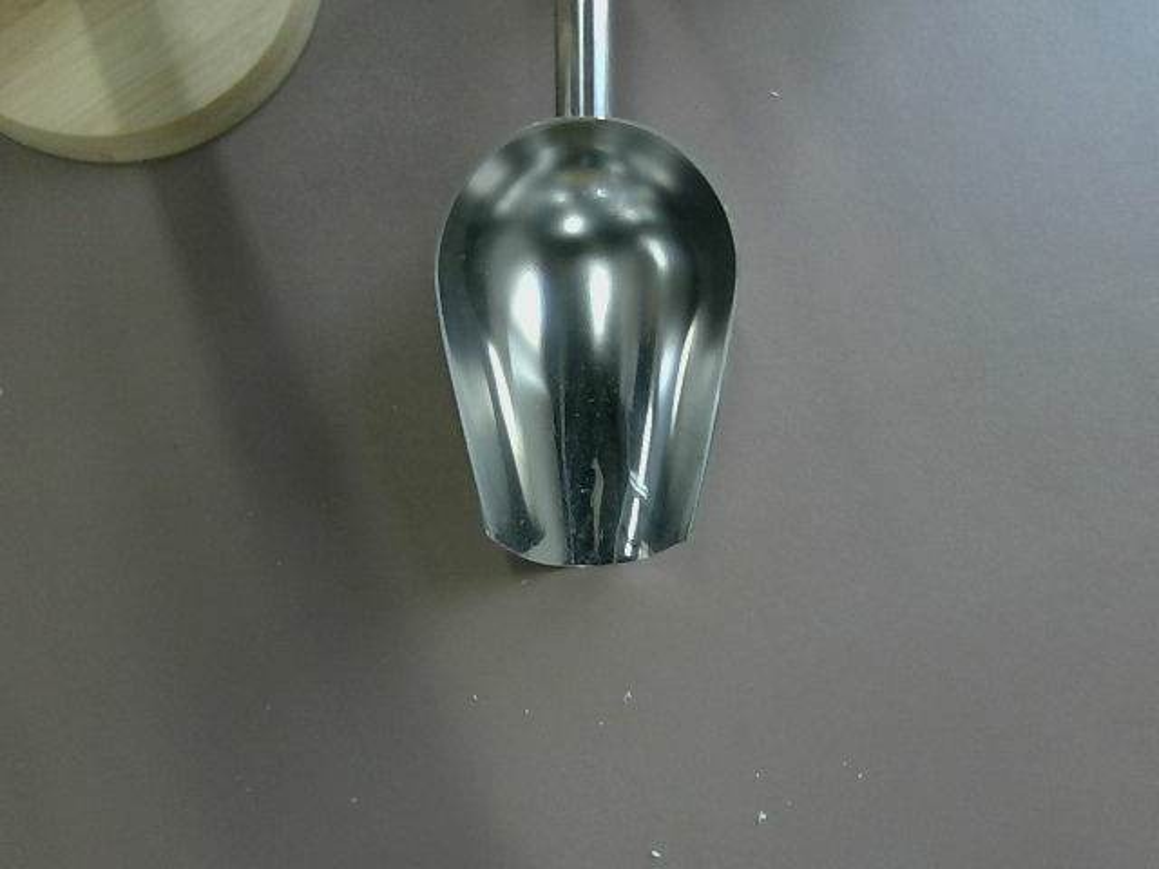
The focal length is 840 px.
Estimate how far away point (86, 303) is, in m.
0.30
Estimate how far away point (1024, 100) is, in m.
0.32
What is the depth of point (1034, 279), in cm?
31.4
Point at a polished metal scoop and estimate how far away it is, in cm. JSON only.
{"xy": [584, 346], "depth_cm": 27.3}
